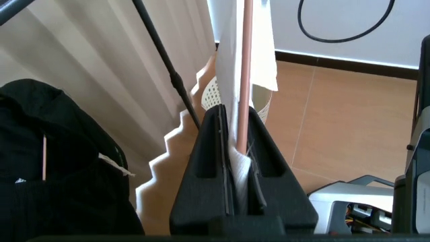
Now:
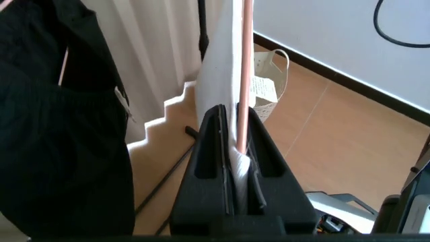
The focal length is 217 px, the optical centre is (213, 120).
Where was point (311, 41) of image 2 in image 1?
[284, 36]
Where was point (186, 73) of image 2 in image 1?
[175, 103]
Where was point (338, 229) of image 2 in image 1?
[369, 214]
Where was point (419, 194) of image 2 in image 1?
[422, 173]
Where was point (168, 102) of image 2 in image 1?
[168, 135]
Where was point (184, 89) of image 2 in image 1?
[181, 119]
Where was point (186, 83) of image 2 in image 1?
[181, 113]
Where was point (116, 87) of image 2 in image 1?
[100, 154]
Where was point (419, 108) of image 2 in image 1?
[409, 68]
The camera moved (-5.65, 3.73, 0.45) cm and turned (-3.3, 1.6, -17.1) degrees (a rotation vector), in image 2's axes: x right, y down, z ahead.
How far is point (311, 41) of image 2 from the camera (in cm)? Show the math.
Same point in image 1: (284, 36)
Lens distortion: small
Corrected for the turn = (284, 36) rotated by (3.3, -1.6, 17.1) degrees = (302, 47)
Shift in x = 302 - 311 = -9 px, too small to triangulate
Estimated depth ≈ 138.1 cm
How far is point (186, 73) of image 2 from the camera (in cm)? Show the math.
Same point in image 1: (175, 103)
Lens distortion: small
Corrected for the turn = (175, 103) rotated by (3.3, -1.6, 17.1) degrees = (177, 79)
Shift in x = 177 - 186 = -9 px, too small to triangulate
Estimated depth ≈ 138.7 cm
